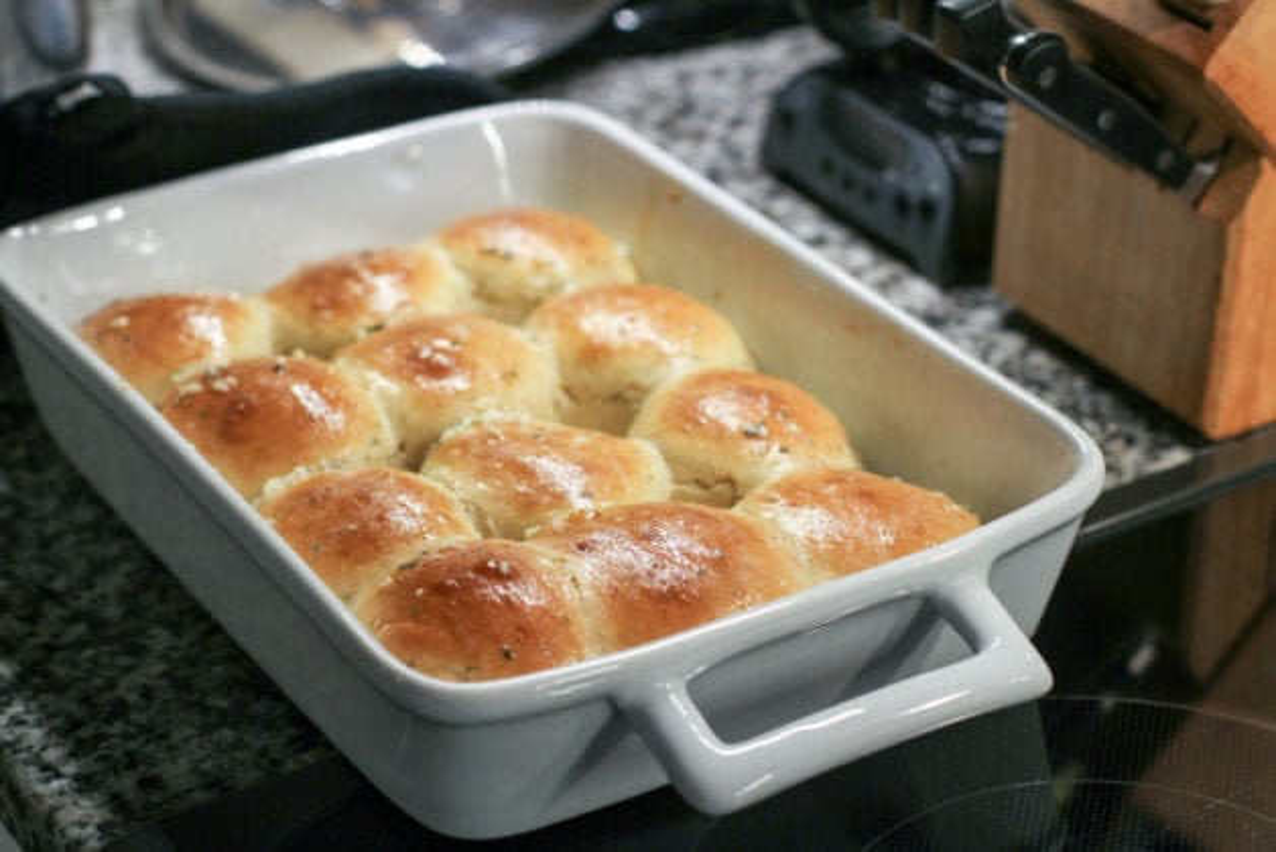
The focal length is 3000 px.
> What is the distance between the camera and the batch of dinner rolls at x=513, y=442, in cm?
105.8 centimeters
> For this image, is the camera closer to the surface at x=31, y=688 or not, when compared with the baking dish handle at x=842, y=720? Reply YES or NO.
NO
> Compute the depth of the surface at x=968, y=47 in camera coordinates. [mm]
1047 millimeters
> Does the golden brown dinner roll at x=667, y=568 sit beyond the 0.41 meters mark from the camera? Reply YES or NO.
YES
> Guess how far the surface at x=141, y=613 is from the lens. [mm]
1087 millimeters
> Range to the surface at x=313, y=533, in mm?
1004 millimeters
